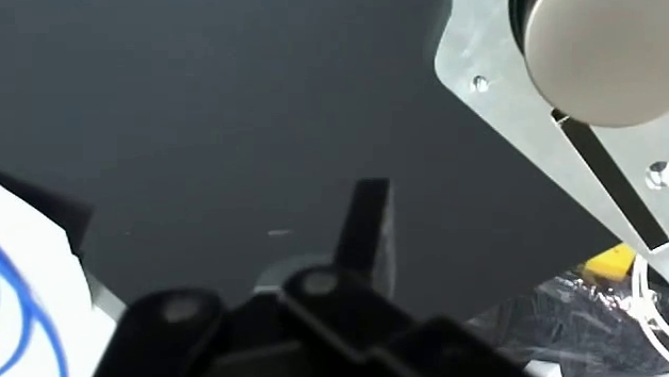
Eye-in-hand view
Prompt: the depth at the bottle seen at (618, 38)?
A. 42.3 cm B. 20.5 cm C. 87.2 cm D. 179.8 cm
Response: B.

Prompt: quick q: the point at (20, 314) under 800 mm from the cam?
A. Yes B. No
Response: A.

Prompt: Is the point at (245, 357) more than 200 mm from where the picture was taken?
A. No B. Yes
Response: A.

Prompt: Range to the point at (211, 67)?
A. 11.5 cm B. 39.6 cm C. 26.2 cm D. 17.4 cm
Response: B.

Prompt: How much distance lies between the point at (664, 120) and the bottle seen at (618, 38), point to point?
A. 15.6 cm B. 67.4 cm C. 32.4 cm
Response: A.

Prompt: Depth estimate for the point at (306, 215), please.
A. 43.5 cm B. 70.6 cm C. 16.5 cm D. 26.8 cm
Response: A.

